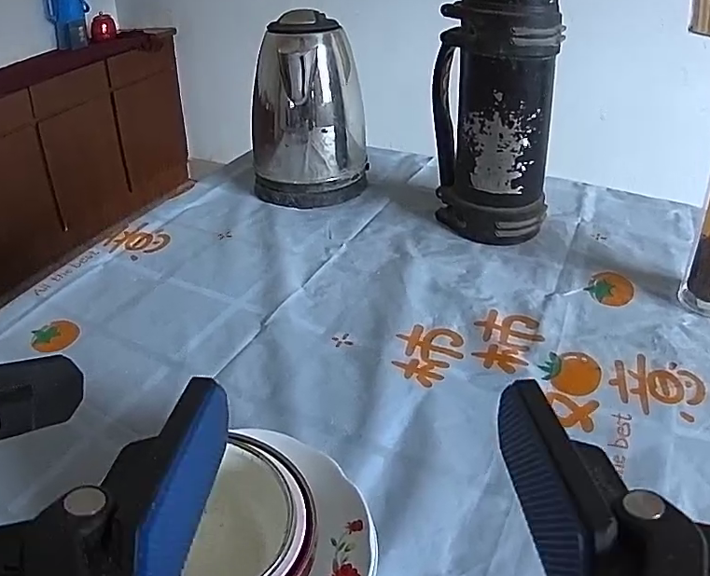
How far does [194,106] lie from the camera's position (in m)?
2.598

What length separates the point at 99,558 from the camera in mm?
78

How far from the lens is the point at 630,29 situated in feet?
5.020

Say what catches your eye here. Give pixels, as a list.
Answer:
- bowl (259, 521)

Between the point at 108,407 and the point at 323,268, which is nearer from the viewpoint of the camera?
the point at 108,407

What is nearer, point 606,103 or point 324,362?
point 324,362

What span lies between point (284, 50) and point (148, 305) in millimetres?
346

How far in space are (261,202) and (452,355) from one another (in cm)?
37.6

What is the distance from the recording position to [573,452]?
100 millimetres

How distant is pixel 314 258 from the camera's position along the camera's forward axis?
64.2 centimetres

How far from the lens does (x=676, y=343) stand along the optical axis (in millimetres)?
497

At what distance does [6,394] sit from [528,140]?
0.579 metres

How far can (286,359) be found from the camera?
50.6cm

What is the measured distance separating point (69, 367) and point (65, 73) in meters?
2.275

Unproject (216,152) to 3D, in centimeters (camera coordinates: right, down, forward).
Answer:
(-67.3, -65.2, 267.2)

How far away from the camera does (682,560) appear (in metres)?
0.071

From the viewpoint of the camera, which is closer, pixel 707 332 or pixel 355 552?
pixel 355 552

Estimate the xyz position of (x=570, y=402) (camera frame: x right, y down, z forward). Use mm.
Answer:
(179, 98, 448)
